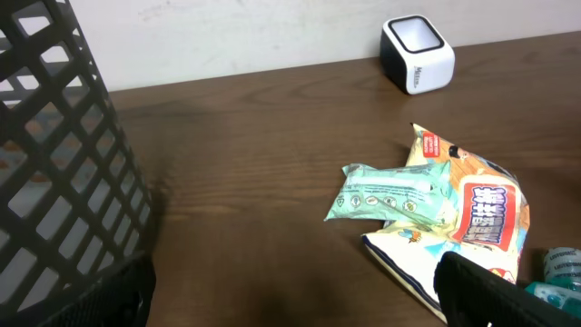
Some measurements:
Checking: how far is the point at (393, 272) from the point at (16, 58)? Answer in m.
Answer: approx. 0.281 m
Between the point at (25, 270) and the point at (309, 43), what's the distance? Answer in m.
Answer: approx. 0.534 m
Pick the nearer of the point at (44, 31) and the point at (280, 107).
Answer: the point at (44, 31)
At what distance from the camera does the point at (412, 112) appear? Answer in m.
Answer: approx. 0.457 m
Which is farther out, the point at (393, 272) or the point at (16, 58)?
Answer: the point at (393, 272)
Estimate, in the real 3D scene, the distance from the point at (412, 112) to the point at (280, 107). Answer in m.
Answer: approx. 0.212 m
Tell me how far into the scene the point at (309, 43) sits, measured from the camera. Answer in m.
Answer: approx. 0.571 m
What depth does the camera see the point at (25, 270) at? Answer in m.
Answer: approx. 0.164 m
